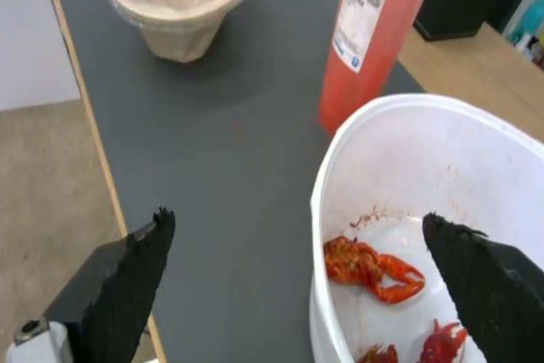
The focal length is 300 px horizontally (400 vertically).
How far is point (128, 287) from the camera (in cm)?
8.8
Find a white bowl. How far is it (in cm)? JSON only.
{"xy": [450, 159], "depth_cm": 25.5}
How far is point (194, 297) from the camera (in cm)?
23.2
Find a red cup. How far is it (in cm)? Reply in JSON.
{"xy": [362, 54], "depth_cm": 27.0}
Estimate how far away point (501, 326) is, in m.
0.086
